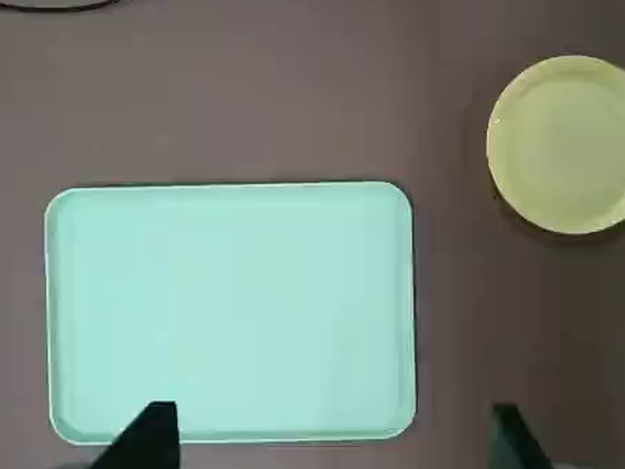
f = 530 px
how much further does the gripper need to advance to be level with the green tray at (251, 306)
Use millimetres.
approximately 392 millimetres
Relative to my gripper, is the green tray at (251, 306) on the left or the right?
left
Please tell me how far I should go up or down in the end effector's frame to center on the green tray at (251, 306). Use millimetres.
down: 70 millimetres
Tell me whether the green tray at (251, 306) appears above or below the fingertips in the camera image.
above
